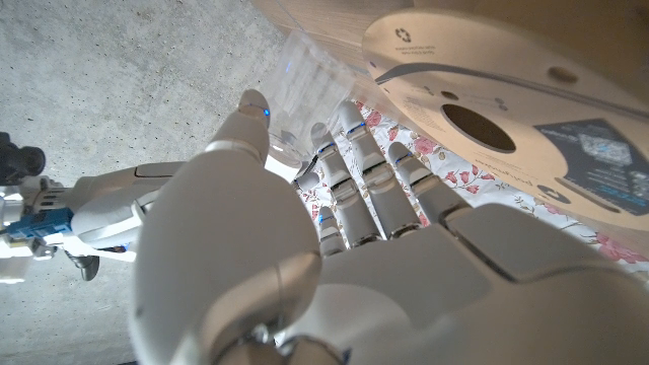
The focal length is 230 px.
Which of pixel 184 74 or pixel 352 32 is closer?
pixel 352 32

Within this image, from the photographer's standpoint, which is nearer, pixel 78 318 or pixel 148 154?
pixel 148 154

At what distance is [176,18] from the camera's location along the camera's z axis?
56.9 centimetres

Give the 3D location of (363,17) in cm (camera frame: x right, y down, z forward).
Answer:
(5.5, -19.6, 28.1)

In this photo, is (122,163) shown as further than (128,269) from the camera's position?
No

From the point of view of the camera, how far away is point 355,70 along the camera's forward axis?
1.641ft

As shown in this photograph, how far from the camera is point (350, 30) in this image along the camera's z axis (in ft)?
1.12

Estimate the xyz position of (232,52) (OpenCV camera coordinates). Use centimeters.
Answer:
(-25.6, -36.8, 66.3)

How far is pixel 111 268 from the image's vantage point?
826 millimetres

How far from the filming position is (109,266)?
0.82 meters

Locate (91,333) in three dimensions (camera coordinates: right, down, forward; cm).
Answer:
(-93.8, 54.7, 92.9)

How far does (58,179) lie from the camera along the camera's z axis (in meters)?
0.62

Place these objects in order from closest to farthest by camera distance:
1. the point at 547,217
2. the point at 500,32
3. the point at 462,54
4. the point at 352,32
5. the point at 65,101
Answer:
1. the point at 500,32
2. the point at 462,54
3. the point at 352,32
4. the point at 547,217
5. the point at 65,101

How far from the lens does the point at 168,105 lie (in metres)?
0.66

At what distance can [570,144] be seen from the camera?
10.4 cm

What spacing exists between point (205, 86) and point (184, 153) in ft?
0.70

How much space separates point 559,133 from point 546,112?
0.02m

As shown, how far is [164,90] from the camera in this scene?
2.073 ft

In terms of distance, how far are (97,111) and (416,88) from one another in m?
0.78

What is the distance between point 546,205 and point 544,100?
46.3cm

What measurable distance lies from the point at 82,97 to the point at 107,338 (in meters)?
0.97

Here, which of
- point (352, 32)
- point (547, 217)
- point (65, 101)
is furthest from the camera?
point (65, 101)
